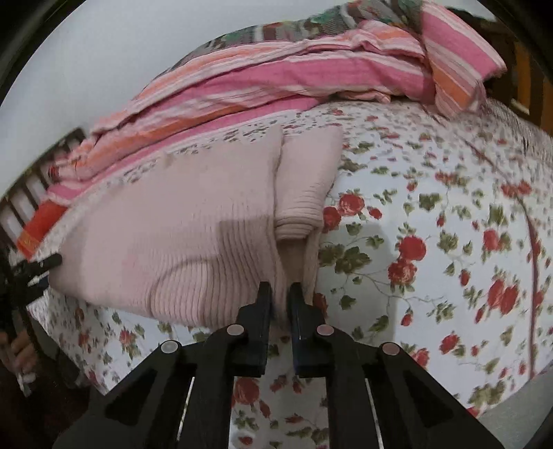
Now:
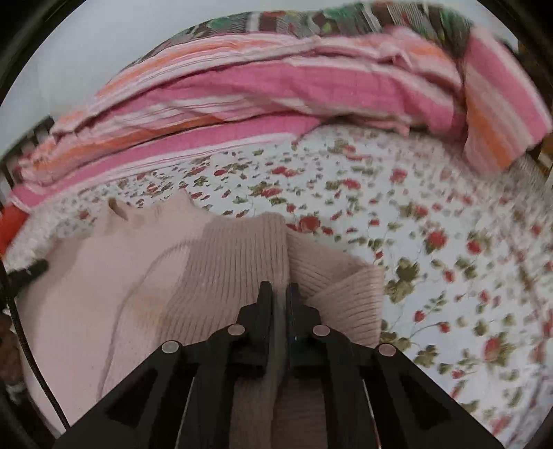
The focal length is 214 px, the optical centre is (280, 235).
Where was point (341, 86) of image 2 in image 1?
[328, 71]
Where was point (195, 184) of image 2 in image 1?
[230, 142]
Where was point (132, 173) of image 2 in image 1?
[175, 150]
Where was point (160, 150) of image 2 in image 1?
[198, 132]
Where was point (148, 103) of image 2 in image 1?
[184, 99]
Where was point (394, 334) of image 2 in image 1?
[357, 164]
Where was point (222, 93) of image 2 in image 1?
[242, 87]
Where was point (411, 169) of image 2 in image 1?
[383, 115]
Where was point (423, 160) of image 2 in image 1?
[395, 111]
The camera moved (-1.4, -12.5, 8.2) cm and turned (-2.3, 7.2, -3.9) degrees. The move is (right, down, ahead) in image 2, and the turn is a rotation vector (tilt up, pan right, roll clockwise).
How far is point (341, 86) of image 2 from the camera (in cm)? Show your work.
In image 1: (328, 71)
Lens distortion: too large to triangulate
Depth ≈ 26.9 cm
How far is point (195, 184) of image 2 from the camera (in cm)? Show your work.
In image 1: (230, 142)
Lens distortion: too large to triangulate
Depth ≈ 25.2 cm
